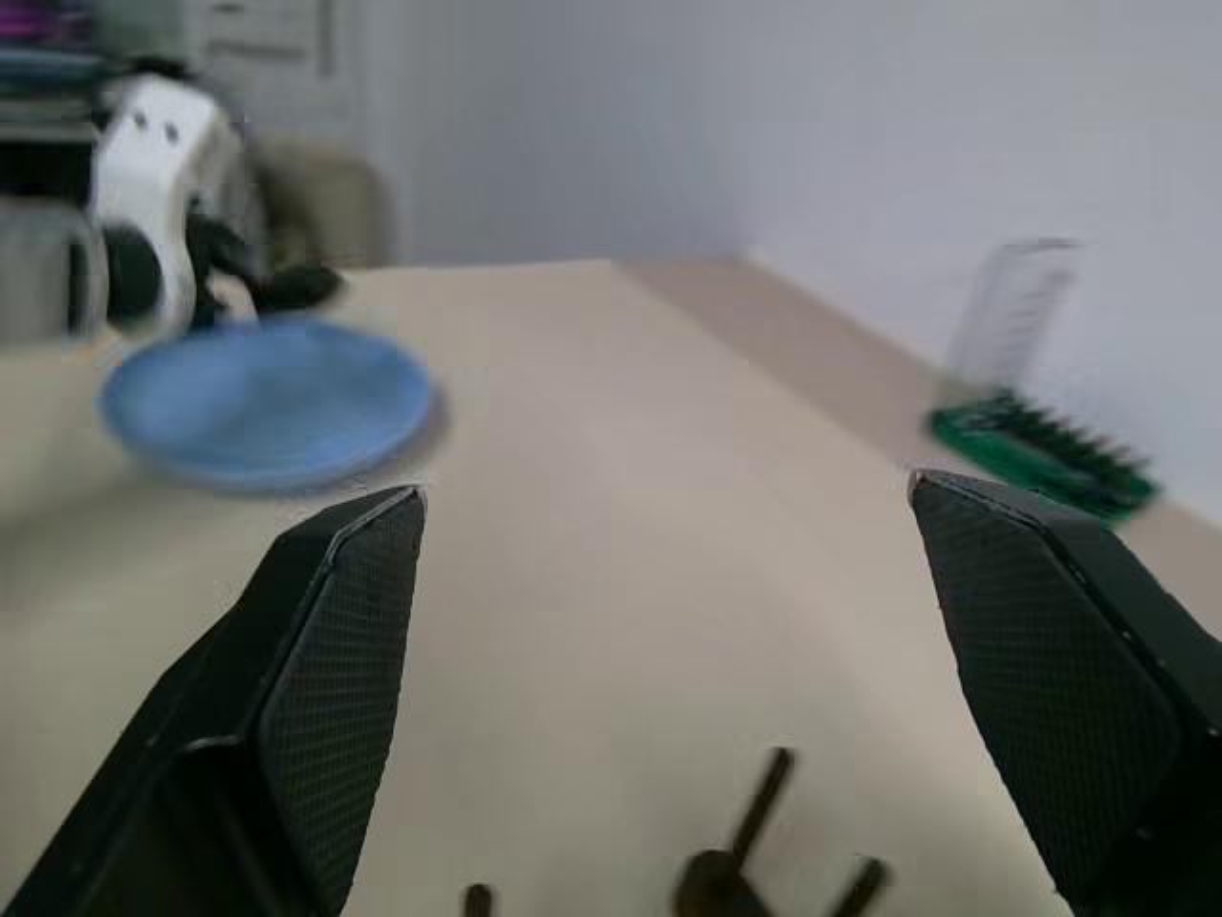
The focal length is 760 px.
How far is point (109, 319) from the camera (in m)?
0.354
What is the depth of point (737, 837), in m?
0.243
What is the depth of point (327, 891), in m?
0.067
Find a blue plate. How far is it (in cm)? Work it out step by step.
Pixel: (277, 405)
Edge pixels: (110, 428), (428, 385)
Size in pixels = sqrt((428 - 110)**2 + (428 - 385)**2) = 321 px
Actual size ~ 18.3 cm
Distance from the camera = focal length * actual size / size in pixels = 760 * 18.3 / 321 = 43.3 cm
